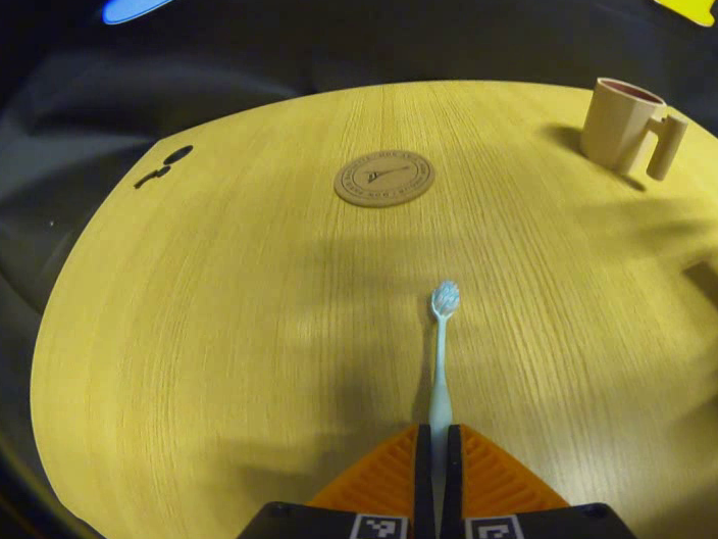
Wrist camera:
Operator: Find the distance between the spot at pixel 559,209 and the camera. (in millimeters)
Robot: 220
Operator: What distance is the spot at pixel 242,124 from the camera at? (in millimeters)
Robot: 461
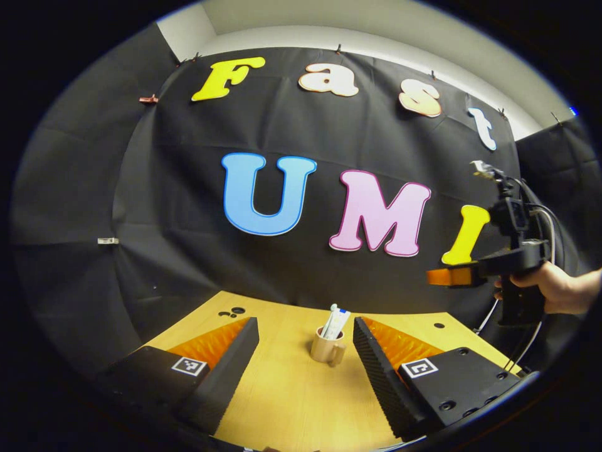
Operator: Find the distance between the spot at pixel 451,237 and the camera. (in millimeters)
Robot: 656
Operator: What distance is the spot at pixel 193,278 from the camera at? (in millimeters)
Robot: 743
